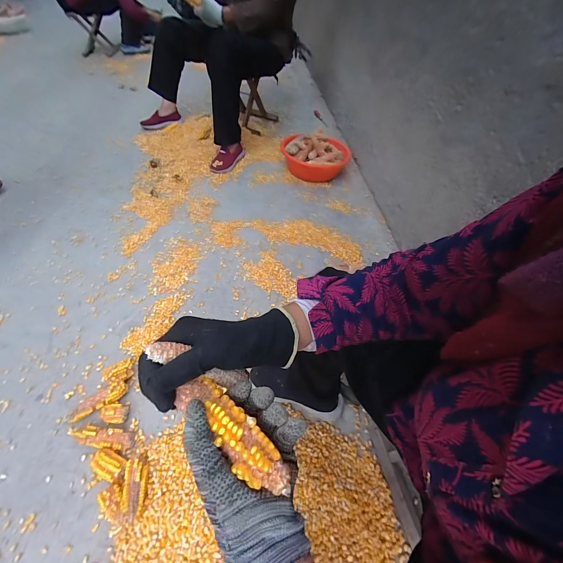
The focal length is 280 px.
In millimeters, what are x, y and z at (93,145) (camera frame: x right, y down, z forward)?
(-1137, -822, 1685)

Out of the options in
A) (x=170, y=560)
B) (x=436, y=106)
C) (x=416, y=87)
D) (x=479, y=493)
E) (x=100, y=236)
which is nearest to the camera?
(x=479, y=493)

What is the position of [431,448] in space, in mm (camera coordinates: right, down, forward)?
(139, 154, 258)

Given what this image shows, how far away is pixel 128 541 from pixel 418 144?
139.5 cm

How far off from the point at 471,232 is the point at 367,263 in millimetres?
833

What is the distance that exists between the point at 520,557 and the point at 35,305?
1231 mm

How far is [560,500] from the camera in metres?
0.157

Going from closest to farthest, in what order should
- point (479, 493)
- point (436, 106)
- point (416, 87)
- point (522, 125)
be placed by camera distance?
point (479, 493) < point (522, 125) < point (436, 106) < point (416, 87)

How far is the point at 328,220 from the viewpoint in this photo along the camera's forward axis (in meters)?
1.280

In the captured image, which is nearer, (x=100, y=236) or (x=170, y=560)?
(x=170, y=560)

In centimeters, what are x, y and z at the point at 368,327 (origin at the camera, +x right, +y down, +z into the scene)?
(10.5, 5.6, 33.6)

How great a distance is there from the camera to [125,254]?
1102 millimetres

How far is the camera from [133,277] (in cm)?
100.6

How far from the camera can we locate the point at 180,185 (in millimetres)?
1446

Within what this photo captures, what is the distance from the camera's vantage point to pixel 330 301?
320 millimetres

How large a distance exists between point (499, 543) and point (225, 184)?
150.2 cm

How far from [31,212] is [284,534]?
1.648 metres

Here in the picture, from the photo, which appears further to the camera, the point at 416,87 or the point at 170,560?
the point at 416,87

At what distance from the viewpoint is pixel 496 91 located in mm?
661

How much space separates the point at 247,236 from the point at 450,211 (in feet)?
2.392

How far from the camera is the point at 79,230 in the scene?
119.1 cm

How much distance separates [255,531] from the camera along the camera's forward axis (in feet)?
0.679

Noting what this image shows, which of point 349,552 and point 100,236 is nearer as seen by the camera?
point 349,552
